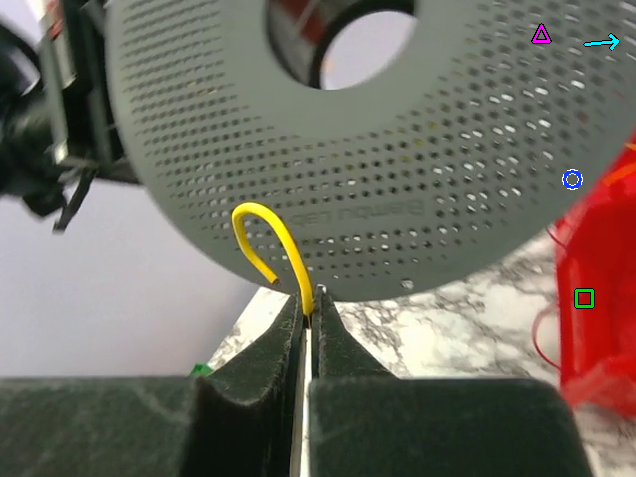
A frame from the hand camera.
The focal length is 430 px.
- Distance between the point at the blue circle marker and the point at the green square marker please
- The real-world distance between the point at the blue circle marker and the point at the green square marker is approximately 18.2 cm.
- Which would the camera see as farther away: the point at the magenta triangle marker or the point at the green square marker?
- Ranking the point at the magenta triangle marker and the point at the green square marker by depth, the farther comes out as the point at the green square marker.
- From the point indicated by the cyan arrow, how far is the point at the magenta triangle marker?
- Between the point indicated by the cyan arrow and the point at the magenta triangle marker, the distance is 2.0 cm.
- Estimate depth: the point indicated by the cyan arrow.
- The point indicated by the cyan arrow is at a depth of 11.9 cm.
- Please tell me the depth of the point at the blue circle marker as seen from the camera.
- In this image, the depth of the point at the blue circle marker is roughly 12.7 cm.
